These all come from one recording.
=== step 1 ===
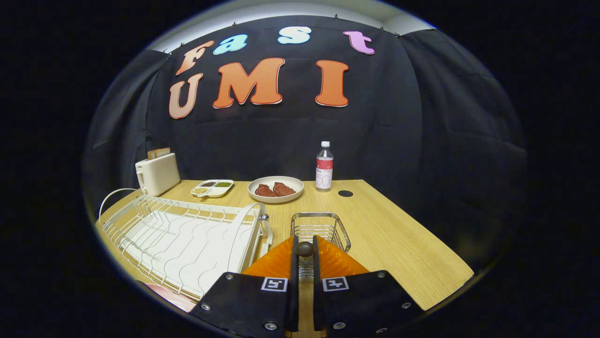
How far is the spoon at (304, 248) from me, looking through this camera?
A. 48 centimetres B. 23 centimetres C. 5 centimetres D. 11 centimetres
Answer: D.
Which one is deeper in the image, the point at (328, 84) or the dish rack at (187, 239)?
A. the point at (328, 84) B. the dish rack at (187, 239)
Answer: A.
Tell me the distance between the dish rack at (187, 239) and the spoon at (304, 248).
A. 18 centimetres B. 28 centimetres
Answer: B.
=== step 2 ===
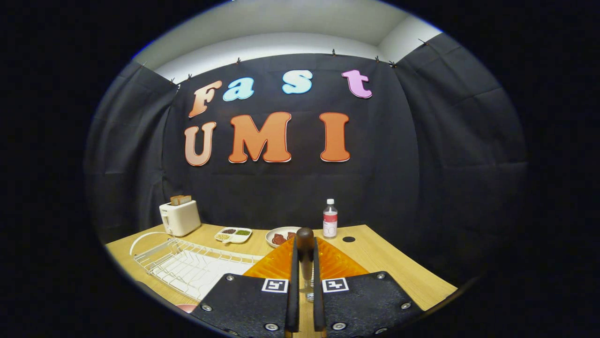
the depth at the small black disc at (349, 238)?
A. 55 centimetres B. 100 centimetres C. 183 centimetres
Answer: A.
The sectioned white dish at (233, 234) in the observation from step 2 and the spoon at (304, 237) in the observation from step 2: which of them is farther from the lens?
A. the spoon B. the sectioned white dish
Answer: B.
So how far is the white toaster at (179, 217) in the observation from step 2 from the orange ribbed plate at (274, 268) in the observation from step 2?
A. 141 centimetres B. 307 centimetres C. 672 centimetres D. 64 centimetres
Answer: D.
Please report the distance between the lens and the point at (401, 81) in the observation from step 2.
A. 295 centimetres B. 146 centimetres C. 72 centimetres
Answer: C.
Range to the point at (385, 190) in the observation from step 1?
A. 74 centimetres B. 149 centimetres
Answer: A.
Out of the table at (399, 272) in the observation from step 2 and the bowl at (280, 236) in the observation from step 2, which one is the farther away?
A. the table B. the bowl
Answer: B.
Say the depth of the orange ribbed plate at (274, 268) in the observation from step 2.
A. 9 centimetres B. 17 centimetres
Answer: A.
